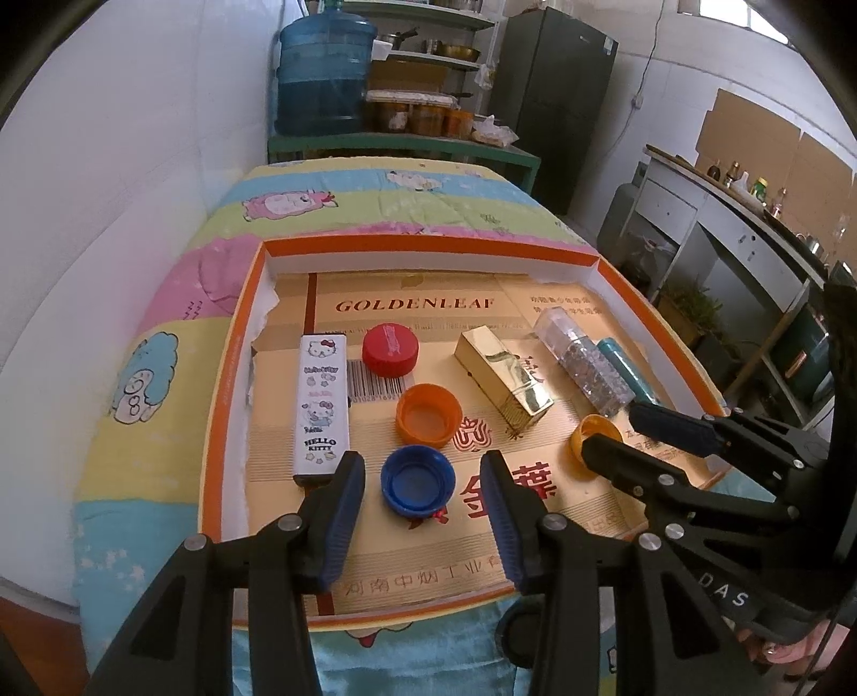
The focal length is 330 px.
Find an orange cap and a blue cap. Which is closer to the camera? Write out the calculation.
Orange cap: at (428, 415), depth ≈ 15.6 cm
Blue cap: at (417, 479), depth ≈ 13.4 cm
Depths: 13.4 < 15.6
Answer: blue cap
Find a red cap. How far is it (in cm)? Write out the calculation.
Pixel: (389, 348)
Endpoints: (361, 350), (418, 350)
Size in the image = 418 - 361 = 57 px
True size ≈ 3.0 cm
Distance = focal length × true size / size in the image = 330 × 3.0 / 57 = 17.4 cm
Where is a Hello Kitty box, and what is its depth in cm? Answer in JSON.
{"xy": [321, 402], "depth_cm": 14.3}
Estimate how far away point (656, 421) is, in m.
0.143
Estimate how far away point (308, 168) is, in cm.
45.6
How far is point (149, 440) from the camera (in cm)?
12.6
